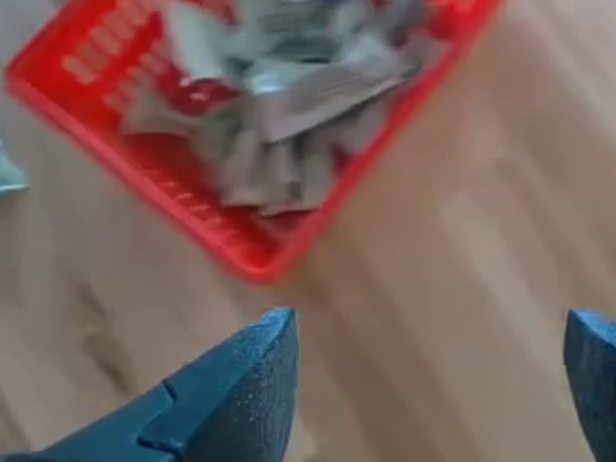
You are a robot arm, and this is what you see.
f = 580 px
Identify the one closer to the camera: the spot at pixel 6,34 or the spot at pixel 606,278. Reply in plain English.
The spot at pixel 606,278, it seems.
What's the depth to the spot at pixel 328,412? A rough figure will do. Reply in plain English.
Close to 225 millimetres.
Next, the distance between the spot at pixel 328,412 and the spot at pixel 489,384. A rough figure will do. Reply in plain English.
Somewhere around 63 millimetres.
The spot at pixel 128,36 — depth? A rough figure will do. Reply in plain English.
It's roughly 226 millimetres from the lens.
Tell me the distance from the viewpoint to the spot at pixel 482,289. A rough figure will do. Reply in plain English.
About 227 millimetres.
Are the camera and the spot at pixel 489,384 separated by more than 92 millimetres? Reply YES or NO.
YES
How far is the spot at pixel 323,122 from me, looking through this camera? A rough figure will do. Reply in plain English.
Roughly 222 millimetres from the viewpoint.
